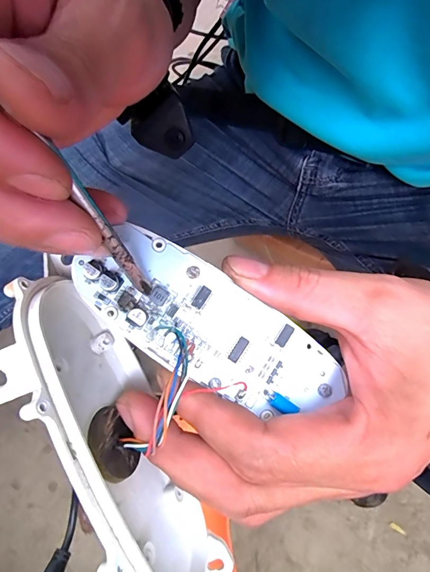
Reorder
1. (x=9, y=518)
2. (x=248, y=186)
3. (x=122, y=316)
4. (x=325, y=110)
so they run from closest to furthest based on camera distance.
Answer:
1. (x=122, y=316)
2. (x=325, y=110)
3. (x=248, y=186)
4. (x=9, y=518)

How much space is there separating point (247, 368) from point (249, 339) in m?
0.011

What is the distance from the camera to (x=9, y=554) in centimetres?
55.9

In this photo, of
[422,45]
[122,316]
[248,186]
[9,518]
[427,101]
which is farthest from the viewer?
[9,518]

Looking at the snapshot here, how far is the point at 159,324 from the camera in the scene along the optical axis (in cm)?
13.6

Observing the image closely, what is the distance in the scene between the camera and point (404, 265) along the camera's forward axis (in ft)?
1.071

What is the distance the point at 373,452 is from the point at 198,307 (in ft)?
0.242

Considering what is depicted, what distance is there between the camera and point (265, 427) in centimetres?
11.9

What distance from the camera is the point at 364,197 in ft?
1.119

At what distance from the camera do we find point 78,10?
10.0 centimetres

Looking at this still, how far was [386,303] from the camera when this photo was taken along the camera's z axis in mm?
131

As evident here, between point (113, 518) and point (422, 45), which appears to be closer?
point (113, 518)

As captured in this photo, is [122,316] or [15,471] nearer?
[122,316]

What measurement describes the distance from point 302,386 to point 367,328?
0.033 m

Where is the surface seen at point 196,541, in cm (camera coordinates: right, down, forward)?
(-0.8, 10.3, 14.8)

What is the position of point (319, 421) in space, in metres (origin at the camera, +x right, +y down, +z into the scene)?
(0.035, 0.045, 0.122)

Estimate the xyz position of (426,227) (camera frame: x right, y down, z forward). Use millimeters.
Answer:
(179, -49, 310)

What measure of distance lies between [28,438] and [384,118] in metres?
0.672

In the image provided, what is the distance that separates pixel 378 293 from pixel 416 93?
6.60 inches

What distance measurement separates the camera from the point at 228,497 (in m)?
0.120

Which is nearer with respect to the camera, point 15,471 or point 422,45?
point 422,45

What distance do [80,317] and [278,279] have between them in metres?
0.079

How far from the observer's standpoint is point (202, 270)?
0.139 metres
